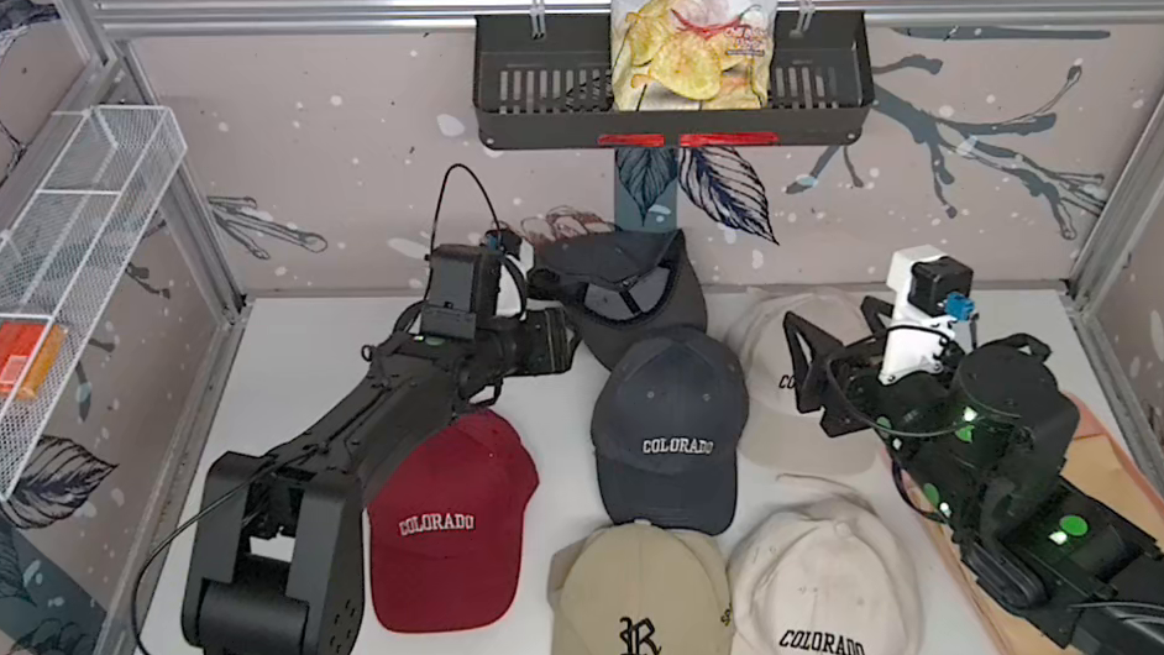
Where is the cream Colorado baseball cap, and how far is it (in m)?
(828, 613), 0.862 m
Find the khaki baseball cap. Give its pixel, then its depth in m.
(640, 612), 0.858 m
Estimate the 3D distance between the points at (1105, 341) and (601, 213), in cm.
71.3
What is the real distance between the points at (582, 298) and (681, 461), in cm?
32.6
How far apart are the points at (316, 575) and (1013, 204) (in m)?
1.037
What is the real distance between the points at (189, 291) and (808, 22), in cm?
85.1
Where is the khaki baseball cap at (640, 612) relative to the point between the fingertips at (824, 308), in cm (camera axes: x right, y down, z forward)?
-14.3, 28.1, 13.9
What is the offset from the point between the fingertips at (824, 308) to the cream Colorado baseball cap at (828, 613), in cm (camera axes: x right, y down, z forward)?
3.7, 28.3, 14.3
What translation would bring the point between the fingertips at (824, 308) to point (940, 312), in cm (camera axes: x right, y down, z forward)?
4.3, 1.1, -13.8
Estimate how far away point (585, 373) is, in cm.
112.8
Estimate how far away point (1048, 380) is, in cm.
53.4
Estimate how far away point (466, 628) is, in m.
0.912
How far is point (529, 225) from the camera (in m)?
1.209
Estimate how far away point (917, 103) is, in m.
1.095
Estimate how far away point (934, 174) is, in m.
1.172
